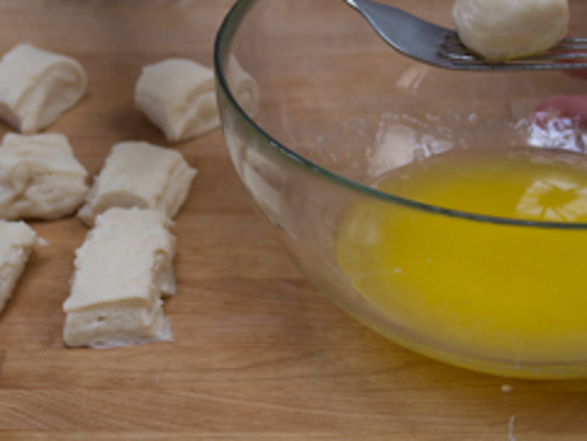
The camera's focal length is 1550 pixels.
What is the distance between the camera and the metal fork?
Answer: 0.493 m
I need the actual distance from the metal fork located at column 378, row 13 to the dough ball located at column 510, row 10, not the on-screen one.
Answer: 0.048 m
